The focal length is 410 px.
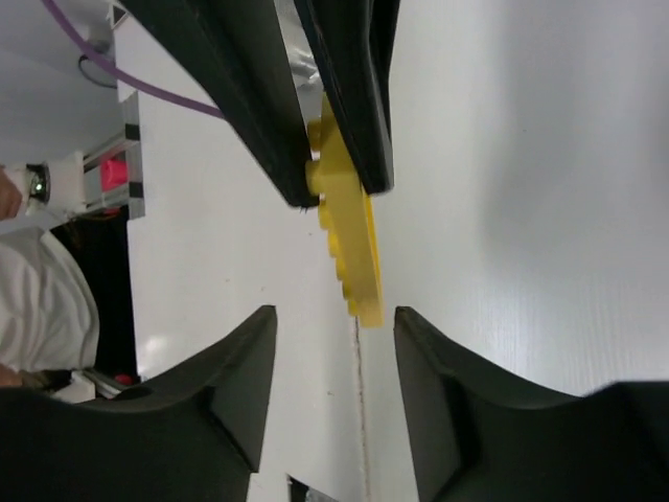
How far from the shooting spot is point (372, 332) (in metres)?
0.415

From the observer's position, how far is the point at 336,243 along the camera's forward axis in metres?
0.125

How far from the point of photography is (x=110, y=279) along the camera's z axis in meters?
0.974

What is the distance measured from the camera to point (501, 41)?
0.312 metres

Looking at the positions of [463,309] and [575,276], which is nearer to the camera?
[575,276]

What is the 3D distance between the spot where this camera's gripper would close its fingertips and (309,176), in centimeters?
6.4

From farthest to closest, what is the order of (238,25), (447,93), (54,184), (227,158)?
(54,184), (227,158), (447,93), (238,25)

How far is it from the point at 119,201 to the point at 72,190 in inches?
7.98

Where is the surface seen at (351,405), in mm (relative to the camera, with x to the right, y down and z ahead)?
(10, 158, 436)

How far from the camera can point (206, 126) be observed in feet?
1.977

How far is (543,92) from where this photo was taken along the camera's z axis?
29.4 cm

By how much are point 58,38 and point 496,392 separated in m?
1.374

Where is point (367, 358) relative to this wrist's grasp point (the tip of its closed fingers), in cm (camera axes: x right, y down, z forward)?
(2.9, 8.3, 27.2)

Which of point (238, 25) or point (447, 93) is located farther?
point (447, 93)

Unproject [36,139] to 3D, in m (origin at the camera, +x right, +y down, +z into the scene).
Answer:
(-1.121, -0.428, 1.490)

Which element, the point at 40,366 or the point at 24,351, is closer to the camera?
the point at 24,351

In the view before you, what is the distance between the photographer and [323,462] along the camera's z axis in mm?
471

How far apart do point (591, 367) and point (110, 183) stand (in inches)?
34.83

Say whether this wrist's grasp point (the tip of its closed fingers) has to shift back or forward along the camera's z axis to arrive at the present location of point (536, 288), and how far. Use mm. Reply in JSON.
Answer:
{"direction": "forward", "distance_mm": 155}

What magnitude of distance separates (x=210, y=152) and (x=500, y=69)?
1.385 feet

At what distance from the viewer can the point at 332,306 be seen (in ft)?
1.459

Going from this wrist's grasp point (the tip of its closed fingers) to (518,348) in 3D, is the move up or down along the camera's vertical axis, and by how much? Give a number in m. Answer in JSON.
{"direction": "down", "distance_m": 0.050}

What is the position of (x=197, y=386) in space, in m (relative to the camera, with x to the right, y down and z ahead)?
(-0.028, 0.025, 0.079)

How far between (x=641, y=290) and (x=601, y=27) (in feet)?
0.569

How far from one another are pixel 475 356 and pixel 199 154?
60.7cm

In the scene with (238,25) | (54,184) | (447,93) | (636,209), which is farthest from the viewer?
(54,184)

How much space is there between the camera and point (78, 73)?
3.929ft
